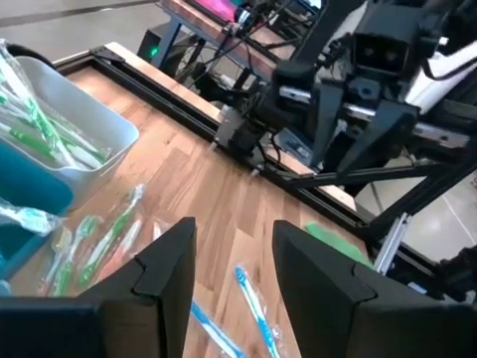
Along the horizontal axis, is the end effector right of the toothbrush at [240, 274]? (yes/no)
No

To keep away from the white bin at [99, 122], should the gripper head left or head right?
Right

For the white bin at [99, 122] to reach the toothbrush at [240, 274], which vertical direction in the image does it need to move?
Down

